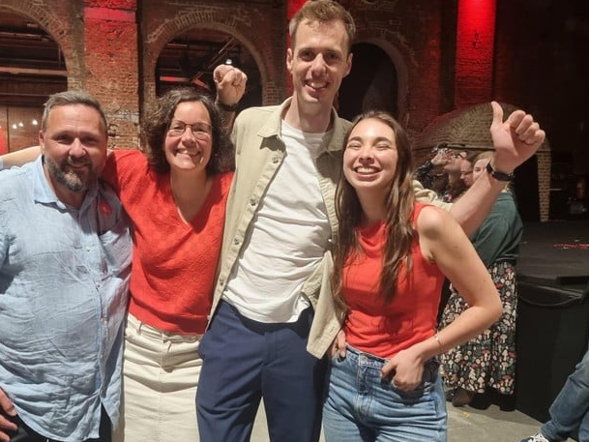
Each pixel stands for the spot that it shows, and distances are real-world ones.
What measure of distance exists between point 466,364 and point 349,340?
270cm

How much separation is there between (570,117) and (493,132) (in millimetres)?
13355

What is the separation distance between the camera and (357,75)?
11.9 meters

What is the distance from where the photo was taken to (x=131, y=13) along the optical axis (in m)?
9.41

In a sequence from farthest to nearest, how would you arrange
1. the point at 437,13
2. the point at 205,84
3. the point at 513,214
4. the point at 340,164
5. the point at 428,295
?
1. the point at 205,84
2. the point at 437,13
3. the point at 513,214
4. the point at 340,164
5. the point at 428,295

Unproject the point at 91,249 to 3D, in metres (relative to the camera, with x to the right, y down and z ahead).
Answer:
(-0.69, 0.10, 1.78)

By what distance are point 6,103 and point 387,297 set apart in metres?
21.5

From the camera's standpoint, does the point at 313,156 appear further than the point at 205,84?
No

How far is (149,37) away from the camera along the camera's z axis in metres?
9.76

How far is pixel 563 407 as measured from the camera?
3.16 meters

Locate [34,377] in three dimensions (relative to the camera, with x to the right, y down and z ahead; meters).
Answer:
(-0.85, 0.51, 1.68)

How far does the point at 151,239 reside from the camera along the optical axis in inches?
74.0

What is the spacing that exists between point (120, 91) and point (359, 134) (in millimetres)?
8628

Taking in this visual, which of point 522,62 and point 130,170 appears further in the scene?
point 522,62

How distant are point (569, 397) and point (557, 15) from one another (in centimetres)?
1235

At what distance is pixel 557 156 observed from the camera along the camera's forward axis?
527 inches

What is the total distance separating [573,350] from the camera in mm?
3693

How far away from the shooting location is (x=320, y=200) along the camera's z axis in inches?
74.9

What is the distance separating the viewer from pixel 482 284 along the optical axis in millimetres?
1619

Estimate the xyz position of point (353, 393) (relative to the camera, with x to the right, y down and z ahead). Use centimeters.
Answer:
(18, 54, 168)

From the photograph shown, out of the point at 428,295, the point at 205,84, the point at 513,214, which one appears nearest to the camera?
the point at 428,295

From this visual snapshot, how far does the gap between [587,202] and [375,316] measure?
1415cm

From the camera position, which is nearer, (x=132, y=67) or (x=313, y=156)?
(x=313, y=156)
